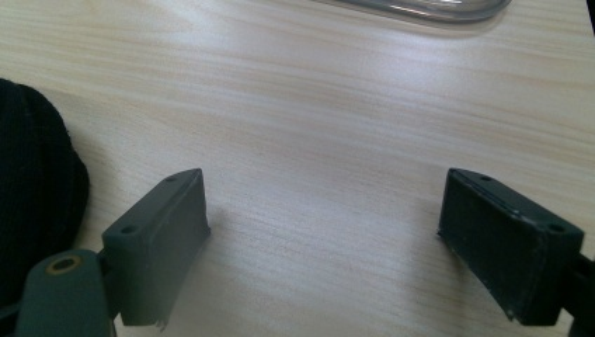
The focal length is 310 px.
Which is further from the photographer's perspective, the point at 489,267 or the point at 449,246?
the point at 449,246

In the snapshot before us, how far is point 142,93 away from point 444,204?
0.127 m

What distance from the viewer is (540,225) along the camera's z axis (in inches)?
2.35

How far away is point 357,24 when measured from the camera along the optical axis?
0.153m

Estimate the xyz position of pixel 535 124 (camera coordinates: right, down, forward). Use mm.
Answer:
(98, -18, 124)

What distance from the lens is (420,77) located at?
0.447ft

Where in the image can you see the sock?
(35, 183)

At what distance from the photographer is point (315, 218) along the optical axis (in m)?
0.107

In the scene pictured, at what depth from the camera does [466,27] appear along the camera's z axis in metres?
0.151

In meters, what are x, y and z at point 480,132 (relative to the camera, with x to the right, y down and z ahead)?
(0.074, -0.014, 0.122)

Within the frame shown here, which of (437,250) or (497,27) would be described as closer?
(437,250)

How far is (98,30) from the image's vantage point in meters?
0.154

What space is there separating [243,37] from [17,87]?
0.091 metres

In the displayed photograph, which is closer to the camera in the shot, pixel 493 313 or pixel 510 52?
pixel 493 313

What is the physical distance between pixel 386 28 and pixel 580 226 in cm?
11.4

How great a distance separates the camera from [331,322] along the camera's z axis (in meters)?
0.092

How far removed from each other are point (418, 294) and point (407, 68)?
0.317 feet

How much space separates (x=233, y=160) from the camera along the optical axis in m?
0.117
